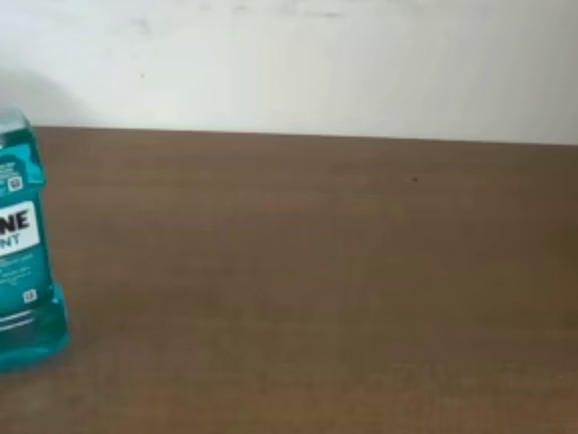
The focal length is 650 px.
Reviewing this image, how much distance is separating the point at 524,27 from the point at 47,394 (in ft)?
1.65

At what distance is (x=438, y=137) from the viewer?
64.8 centimetres

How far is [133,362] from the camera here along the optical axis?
34.7 centimetres

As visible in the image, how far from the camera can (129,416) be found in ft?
1.03

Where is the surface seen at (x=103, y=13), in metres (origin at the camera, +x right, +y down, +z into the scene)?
(-0.166, -0.182, 0.569)

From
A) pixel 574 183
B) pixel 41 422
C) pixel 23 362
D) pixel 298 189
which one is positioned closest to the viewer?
pixel 41 422

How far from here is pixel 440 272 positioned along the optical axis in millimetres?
445

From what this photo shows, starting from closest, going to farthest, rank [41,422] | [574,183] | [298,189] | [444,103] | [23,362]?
[41,422] < [23,362] < [298,189] < [574,183] < [444,103]

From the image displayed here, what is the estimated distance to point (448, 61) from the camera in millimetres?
608

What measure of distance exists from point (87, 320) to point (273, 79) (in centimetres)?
31.8

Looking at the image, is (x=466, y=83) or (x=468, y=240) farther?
(x=466, y=83)

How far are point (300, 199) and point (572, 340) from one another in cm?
22.1

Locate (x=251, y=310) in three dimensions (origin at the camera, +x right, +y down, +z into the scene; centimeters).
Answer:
(-2.3, 5.6, 39.5)

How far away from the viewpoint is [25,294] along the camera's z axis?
12.43 inches

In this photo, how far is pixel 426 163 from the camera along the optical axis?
0.60 m

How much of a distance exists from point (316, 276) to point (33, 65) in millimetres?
350

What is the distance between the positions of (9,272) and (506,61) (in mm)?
484

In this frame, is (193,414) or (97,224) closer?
(193,414)

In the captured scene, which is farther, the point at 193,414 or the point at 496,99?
the point at 496,99

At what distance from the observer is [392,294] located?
42.0 cm

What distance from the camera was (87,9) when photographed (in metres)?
0.57

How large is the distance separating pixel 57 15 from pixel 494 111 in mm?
417

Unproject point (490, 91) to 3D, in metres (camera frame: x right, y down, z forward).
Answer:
(0.190, -0.119, 0.625)
